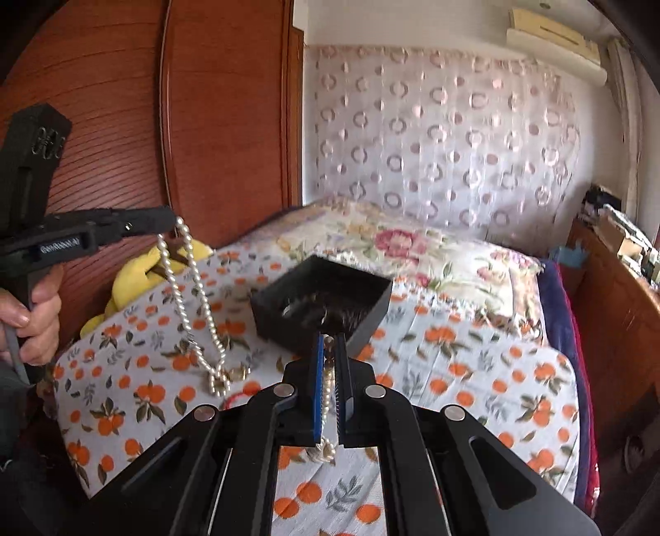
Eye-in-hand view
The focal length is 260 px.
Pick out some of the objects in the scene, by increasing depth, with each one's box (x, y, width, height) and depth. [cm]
1. black box: [250, 256, 142, 102]; 36.5 cm
2. yellow plush toy: [80, 240, 133, 98]; 48.3 cm
3. floral pillow: [247, 197, 297, 144]; 87.6 cm
4. patterned curtain: [305, 46, 275, 207]; 145.5 cm

